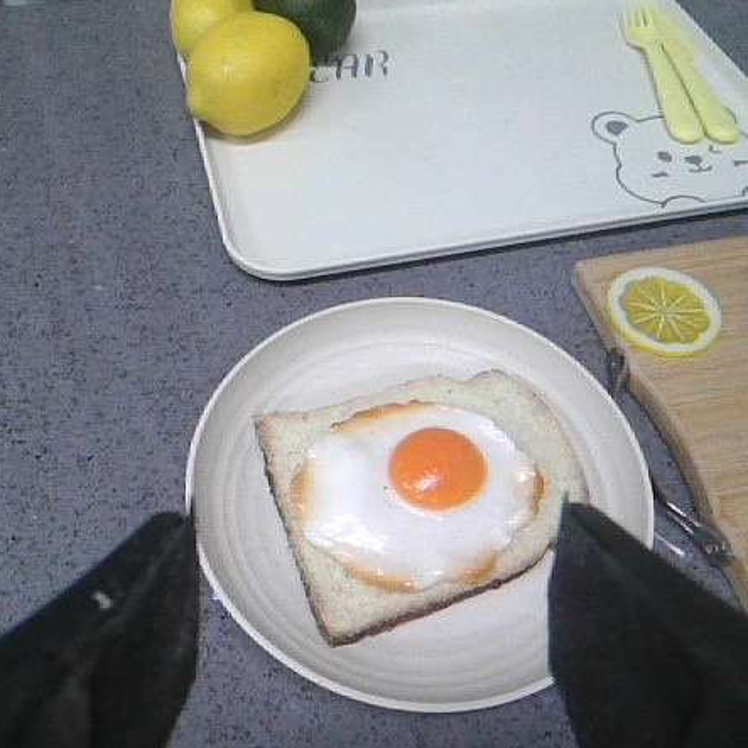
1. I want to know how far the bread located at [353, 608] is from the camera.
325 millimeters
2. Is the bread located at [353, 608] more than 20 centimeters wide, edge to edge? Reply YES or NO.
NO
